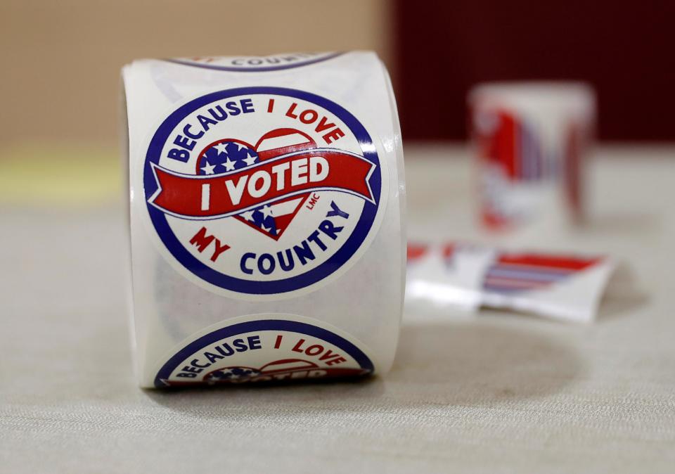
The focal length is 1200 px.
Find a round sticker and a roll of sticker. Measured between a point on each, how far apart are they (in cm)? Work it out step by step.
Round sticker: pixel (263, 190), depth ≈ 26.1 cm
Roll of sticker: pixel (263, 218), depth ≈ 25.9 cm
Offset across the image ≈ 0.6 cm
Depth offset = 26.1 - 25.9 = 0.2 cm
Total distance = √(offset across the image² + depth offset²) = √(0.6² + 0.2²) = 0.6 cm
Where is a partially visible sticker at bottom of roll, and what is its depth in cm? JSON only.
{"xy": [264, 354], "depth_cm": 27.0}
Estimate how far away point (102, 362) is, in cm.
30.6
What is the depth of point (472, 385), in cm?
28.6
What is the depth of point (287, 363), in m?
0.273
